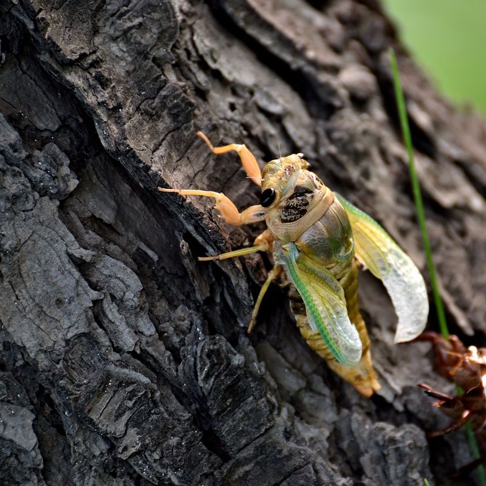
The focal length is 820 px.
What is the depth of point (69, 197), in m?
0.09
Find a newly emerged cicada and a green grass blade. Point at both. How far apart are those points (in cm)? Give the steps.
Newly emerged cicada: at (322, 260), depth ≈ 9.9 cm
Green grass blade: at (418, 197), depth ≈ 10.7 cm
Difference across the image ≈ 1.5 cm
Depth difference = 10.7 - 9.9 = 0.8 cm
Straight-line distance = √(difference across the image² + depth difference²) = √(1.5² + 0.8²) = 1.7 cm
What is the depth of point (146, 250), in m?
0.09
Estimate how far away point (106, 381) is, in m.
0.08
